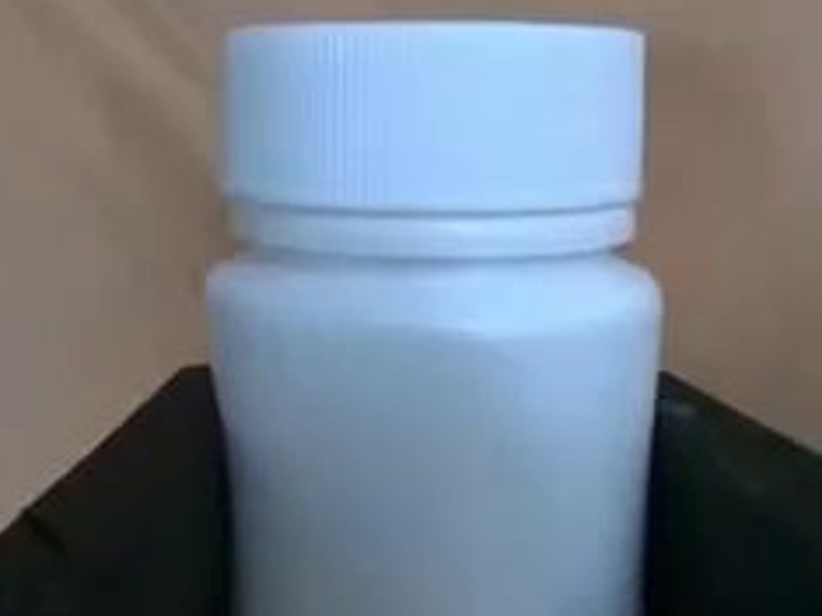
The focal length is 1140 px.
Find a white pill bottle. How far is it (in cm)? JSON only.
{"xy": [431, 306], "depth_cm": 8.0}
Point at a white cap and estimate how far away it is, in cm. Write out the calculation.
Position in the image: (393, 117)
Opposite edges: (225, 117), (641, 117)
Size in pixels = 641 − 225 = 416 px
Real size ≈ 3.2 cm
Distance = focal length × real size ÷ size in pixels = 1140 × 3.2 ÷ 416 = 8.8 cm
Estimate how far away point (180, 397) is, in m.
0.10
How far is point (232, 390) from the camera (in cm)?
8.9
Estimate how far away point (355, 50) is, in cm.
8.1
